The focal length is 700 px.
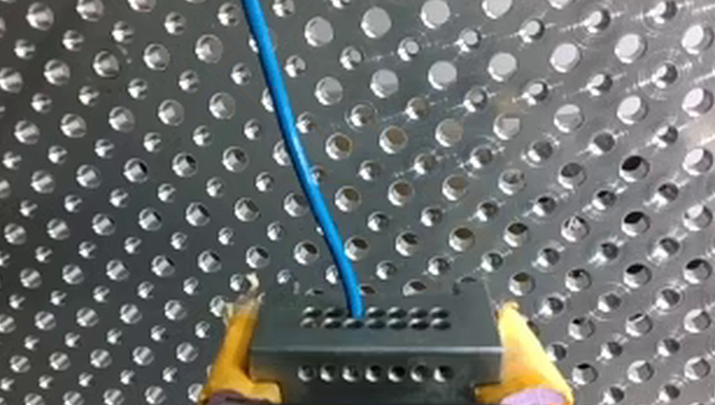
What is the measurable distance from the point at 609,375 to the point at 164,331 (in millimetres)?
182

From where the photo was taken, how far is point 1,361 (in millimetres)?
313

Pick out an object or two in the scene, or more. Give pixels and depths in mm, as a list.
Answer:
- connector (373, 345): 115 mm

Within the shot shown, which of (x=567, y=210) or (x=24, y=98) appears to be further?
(x=24, y=98)

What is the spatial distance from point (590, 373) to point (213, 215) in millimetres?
159

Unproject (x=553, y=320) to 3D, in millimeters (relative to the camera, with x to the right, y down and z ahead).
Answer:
(74, 44, 262)

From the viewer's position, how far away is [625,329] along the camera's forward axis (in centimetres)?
25.9

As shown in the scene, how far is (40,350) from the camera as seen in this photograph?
12.09 inches

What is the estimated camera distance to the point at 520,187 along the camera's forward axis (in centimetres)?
25.0

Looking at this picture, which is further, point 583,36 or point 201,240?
point 201,240

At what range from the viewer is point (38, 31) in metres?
0.259

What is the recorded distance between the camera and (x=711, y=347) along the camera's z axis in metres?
0.256

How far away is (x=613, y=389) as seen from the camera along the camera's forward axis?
0.270 m

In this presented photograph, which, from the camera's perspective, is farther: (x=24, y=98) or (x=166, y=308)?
(x=166, y=308)

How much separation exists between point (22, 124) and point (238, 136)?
0.286 ft

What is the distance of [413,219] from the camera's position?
0.848 ft

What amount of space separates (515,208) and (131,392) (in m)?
0.185

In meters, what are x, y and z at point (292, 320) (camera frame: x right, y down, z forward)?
(-0.012, 0.021, 0.123)
